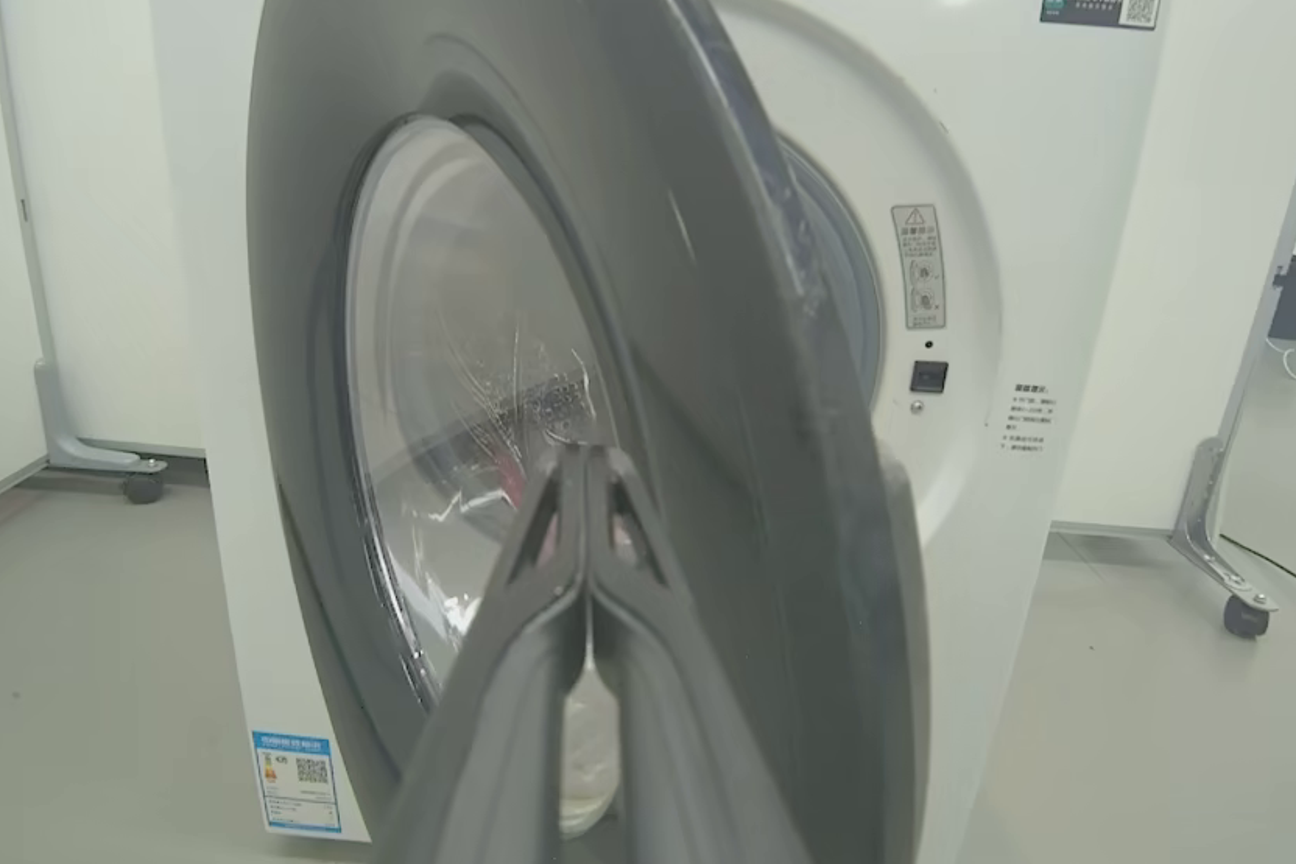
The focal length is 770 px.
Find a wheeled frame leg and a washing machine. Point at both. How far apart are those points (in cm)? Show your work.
Wheeled frame leg: pixel (1246, 614), depth ≈ 97.9 cm
Washing machine: pixel (802, 45), depth ≈ 40.6 cm
Gap across the image ≈ 91.4 cm
Depth gap = 97.9 - 40.6 = 57.3 cm
Total distance = sqrt(gap across the image^2 + depth gap^2) = sqrt(91.4^2 + 57.3^2) = 107.9 cm
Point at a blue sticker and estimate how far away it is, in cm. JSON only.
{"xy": [292, 757], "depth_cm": 58.7}
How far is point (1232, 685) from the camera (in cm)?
92.0
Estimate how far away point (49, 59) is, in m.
0.898
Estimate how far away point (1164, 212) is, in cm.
97.0
